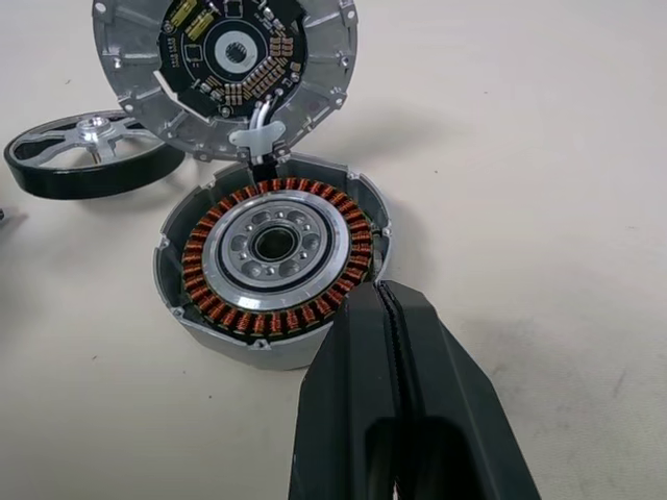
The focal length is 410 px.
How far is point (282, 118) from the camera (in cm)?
17.4
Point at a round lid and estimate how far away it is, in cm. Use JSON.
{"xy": [193, 67], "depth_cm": 15.4}
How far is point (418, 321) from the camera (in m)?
0.074
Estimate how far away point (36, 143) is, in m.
0.209
